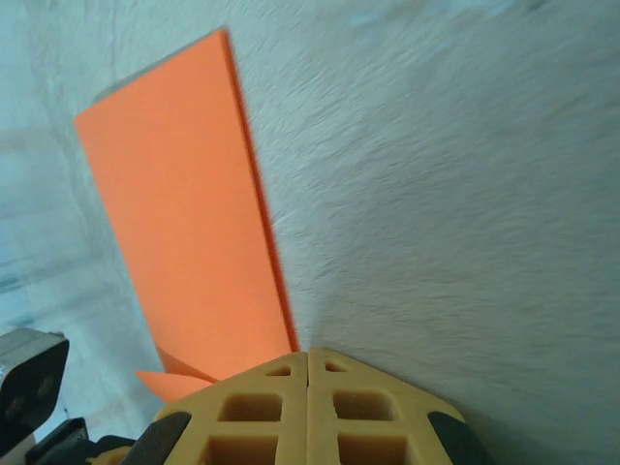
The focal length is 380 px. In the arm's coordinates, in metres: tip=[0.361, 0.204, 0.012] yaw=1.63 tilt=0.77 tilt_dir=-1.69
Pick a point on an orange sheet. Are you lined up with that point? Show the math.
Orange sheet: pixel (167, 142)
Going straight down, the gripper lands at: (313, 365)
Offset right in the picture ≈ -0.057 m
Offset up in the picture ≈ 0.050 m
Picture right, in the arm's axes = (cos(yaw), sin(yaw)) = (cos(1.63), sin(1.63)) = (-0.059, 0.998)
Picture up, in the arm's axes = (-sin(yaw), cos(yaw)) = (-0.998, -0.059)
Move = offset right × picture right + offset up × picture up = -0.057 × (-0.059, 0.998) + 0.050 × (-0.998, -0.059) = (-0.047, -0.060) m
Goal = tip + move = (0.361, 0.204) + (-0.047, -0.060) = (0.314, 0.144) m
Distance to move = √((-0.047)² + (-0.060)²) = 0.076 m
Lined up (within 0.02 m)? 0.076 ≥ 0.02, so no
